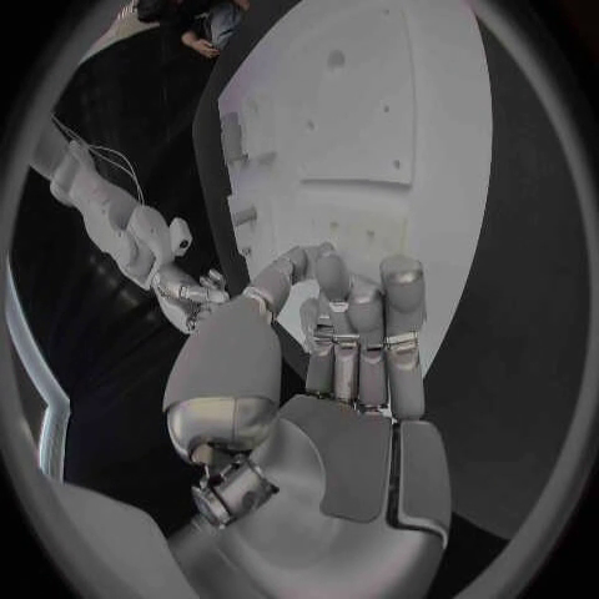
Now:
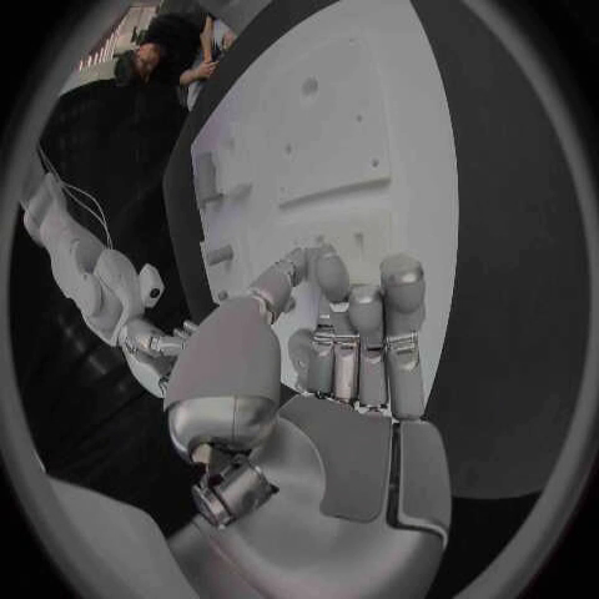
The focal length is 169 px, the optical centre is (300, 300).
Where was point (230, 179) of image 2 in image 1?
[255, 143]
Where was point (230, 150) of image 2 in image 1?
[254, 116]
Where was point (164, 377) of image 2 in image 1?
[191, 317]
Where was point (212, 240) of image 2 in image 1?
[239, 198]
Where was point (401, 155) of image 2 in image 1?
[427, 160]
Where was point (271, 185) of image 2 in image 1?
[294, 158]
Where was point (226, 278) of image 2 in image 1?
[251, 237]
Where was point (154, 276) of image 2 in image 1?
[183, 229]
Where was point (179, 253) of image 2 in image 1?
[208, 200]
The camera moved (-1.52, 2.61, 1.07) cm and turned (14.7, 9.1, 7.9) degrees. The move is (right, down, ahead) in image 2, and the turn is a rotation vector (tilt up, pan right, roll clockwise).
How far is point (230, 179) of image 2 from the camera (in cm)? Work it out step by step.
Match in image 1: (255, 143)
Lens distortion: too large to triangulate
Estimated depth: about 18.1 cm
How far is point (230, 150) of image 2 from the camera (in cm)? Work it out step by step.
Match in image 1: (254, 116)
Lens distortion: too large to triangulate
Estimated depth: about 17.0 cm
